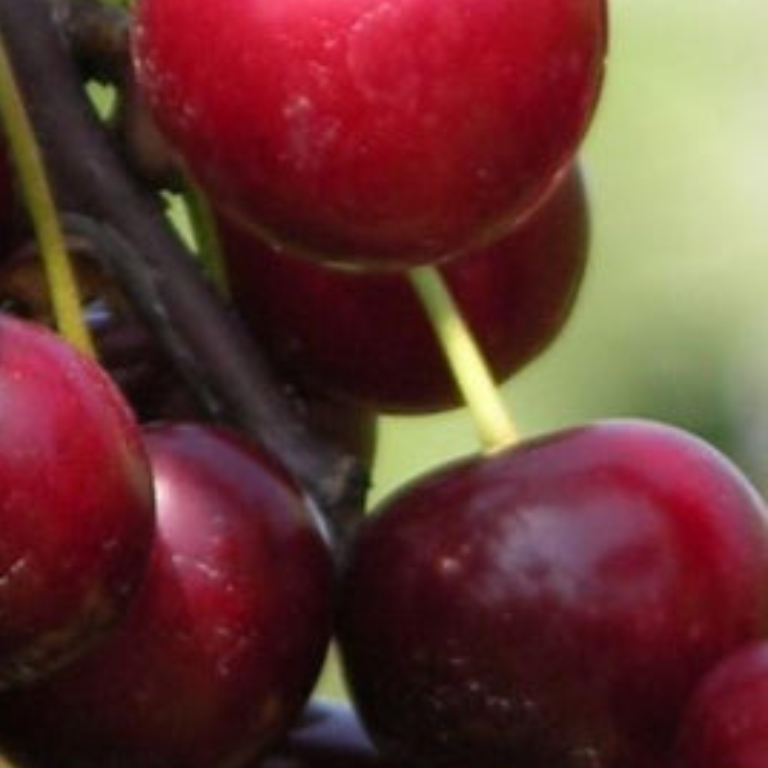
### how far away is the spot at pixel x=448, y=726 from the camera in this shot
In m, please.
Looks like 0.304 m.

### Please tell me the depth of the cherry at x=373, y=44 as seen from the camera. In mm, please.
Estimated at 287 mm.

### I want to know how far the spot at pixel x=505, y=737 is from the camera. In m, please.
Roughly 0.303 m from the viewpoint.

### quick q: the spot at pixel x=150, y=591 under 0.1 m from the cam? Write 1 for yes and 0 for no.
0

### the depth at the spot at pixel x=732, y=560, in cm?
Depth: 31.0 cm.

